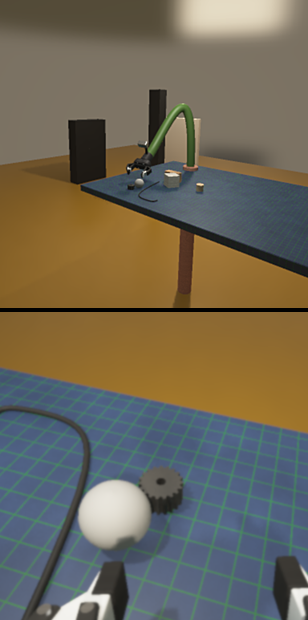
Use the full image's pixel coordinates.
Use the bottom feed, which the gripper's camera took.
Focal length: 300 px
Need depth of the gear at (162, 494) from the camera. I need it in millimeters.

About 198 mm.

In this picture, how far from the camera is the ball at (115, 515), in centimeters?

About 16.5 cm.

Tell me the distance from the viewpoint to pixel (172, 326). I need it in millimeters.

About 2540 mm.

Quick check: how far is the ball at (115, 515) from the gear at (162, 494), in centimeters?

About 4.4 cm.

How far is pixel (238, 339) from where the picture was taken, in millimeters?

About 2344 mm.

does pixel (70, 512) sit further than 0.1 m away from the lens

Yes.

